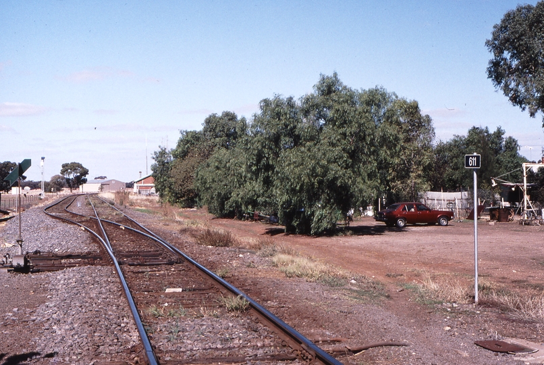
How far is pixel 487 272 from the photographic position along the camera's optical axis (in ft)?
47.2

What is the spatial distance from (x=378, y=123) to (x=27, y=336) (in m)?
25.7

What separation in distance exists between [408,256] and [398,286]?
20.9 feet

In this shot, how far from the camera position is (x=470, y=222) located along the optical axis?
38656 mm

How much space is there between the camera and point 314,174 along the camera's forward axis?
24.0 meters

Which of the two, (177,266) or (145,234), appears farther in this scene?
(145,234)

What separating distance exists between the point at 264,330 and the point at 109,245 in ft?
40.4

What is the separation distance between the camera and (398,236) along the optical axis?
85.4 feet

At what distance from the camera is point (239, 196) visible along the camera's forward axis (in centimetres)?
3488

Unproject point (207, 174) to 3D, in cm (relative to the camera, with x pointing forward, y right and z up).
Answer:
(4575, -572, 75)

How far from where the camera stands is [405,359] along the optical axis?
20.8 ft

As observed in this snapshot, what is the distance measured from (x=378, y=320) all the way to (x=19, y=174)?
1121 centimetres

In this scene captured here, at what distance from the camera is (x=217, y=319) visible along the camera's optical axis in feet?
26.5

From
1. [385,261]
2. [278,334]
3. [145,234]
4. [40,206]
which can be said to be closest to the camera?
[278,334]

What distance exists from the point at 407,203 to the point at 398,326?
86.1 ft

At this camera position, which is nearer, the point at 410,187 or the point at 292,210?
the point at 292,210

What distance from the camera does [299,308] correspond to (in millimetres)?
8953

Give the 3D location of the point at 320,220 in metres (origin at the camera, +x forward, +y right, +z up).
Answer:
(25.55, 2.42, -1.89)

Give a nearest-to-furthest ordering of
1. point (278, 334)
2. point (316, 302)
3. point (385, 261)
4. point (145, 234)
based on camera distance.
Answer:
point (278, 334) < point (316, 302) < point (385, 261) < point (145, 234)

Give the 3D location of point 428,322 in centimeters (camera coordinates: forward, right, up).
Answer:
(859, 261, -232)

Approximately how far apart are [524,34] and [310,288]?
3370 centimetres

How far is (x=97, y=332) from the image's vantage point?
7.31 metres

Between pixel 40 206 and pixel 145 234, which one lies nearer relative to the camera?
pixel 145 234
